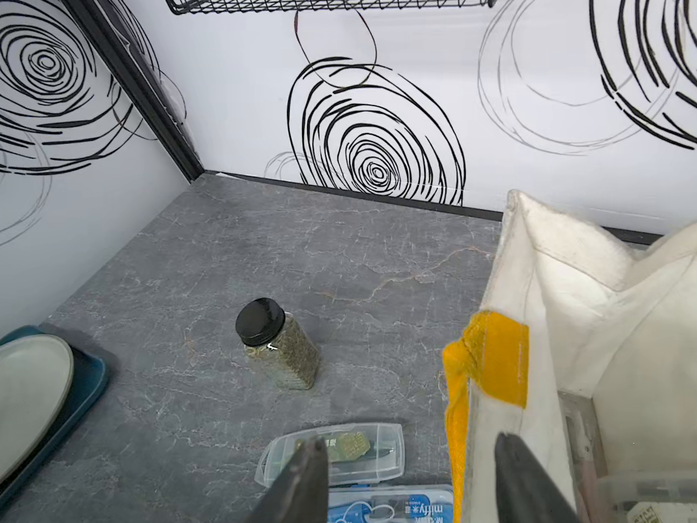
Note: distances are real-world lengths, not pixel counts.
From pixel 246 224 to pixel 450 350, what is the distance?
1.693 feet

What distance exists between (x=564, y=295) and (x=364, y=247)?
0.347m

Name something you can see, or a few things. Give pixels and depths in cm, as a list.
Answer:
- yellow handle (496, 365): 17.2 cm

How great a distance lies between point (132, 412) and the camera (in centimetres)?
48.3

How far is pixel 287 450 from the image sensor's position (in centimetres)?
37.6

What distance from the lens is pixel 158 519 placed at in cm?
39.5

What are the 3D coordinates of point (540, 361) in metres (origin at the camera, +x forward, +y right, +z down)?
(0.185, 0.101, 0.049)

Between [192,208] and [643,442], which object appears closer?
[643,442]

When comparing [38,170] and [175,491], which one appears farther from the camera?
[38,170]

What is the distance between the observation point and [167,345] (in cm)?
53.3

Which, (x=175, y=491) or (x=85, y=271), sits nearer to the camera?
(x=175, y=491)

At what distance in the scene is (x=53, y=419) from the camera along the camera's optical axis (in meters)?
0.485

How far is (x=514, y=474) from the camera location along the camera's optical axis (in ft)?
0.249

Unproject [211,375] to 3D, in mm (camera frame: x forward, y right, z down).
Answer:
(480, -153, 123)

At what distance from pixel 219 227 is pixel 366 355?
1.186ft

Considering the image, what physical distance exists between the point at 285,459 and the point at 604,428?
28.3cm

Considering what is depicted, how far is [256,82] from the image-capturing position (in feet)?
2.036

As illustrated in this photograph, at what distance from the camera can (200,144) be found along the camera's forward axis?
809 mm
